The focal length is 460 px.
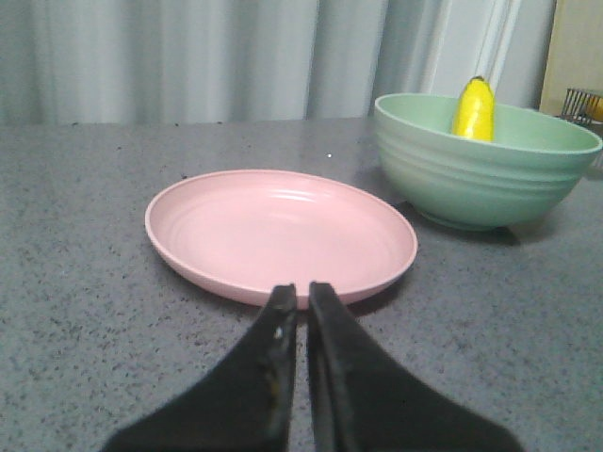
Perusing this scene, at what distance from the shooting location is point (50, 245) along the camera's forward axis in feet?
1.11

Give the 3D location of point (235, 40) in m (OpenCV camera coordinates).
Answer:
(-0.093, -0.232, 0.647)

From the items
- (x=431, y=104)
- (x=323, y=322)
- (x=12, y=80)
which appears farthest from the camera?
(x=12, y=80)

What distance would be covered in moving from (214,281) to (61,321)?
0.289 feet

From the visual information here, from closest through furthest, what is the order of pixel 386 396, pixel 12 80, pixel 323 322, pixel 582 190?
1. pixel 386 396
2. pixel 323 322
3. pixel 12 80
4. pixel 582 190

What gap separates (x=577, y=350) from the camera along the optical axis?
30.1 centimetres

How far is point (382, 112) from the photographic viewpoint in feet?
1.32

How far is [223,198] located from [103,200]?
10.6cm

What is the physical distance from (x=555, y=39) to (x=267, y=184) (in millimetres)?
781

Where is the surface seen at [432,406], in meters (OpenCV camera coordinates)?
(0.017, 0.026, 0.061)

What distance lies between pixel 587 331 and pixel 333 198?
0.708 ft

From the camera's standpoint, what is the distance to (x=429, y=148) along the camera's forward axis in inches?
14.11

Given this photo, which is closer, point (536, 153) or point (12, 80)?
point (536, 153)

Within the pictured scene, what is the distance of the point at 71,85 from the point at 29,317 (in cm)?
41.1

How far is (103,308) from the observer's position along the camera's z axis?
282 mm

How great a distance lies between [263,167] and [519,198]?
283 mm

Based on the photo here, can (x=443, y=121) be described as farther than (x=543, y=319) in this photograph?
Yes

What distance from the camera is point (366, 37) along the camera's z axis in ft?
2.49

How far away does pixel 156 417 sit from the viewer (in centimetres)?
5.8

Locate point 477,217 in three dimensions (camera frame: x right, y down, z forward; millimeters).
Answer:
(149, 9, 397)

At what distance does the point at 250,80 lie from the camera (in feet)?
2.33

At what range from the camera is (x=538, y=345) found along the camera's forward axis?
0.988 ft

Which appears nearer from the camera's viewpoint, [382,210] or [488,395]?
[488,395]
